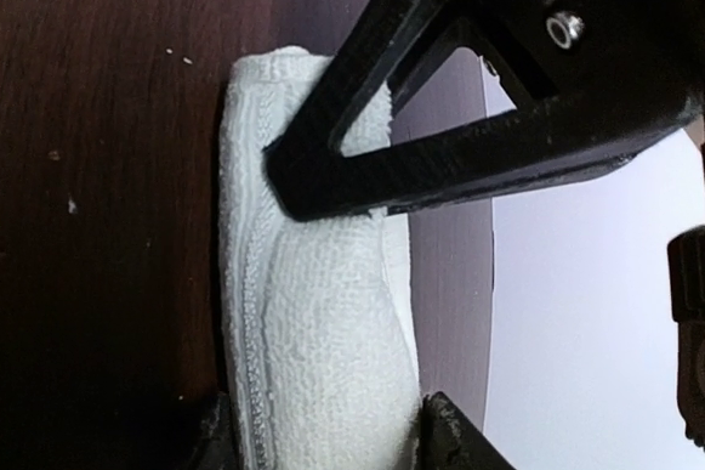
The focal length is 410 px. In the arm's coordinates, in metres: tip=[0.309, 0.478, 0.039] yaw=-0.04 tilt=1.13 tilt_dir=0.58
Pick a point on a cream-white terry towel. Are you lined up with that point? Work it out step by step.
Cream-white terry towel: at (320, 349)
Where the gripper would land if lowered straight down: (252, 397)
Gap right in the picture ≈ -0.020 m (as if seen from straight overhead; perspective puts the point's pixel right of the landing spot)
Gap up in the picture ≈ 0.023 m
Picture right, in the arm's axes = (cos(yaw), sin(yaw)) = (cos(-0.04), sin(-0.04)) = (0.999, -0.040)
Picture up, in the arm's axes = (-sin(yaw), cos(yaw)) = (0.040, 0.999)
Move = gap right * picture right + gap up * picture up = -0.020 * (0.999, -0.040) + 0.023 * (0.040, 0.999) = (-0.019, 0.024) m
New position = tip + move = (0.309, 0.478) + (-0.019, 0.024) = (0.290, 0.502) m
Distance to move = sqrt((-0.019)^2 + 0.024^2) = 0.031 m
Lined up (within 0.02 m)? 0.031 >= 0.02, so no
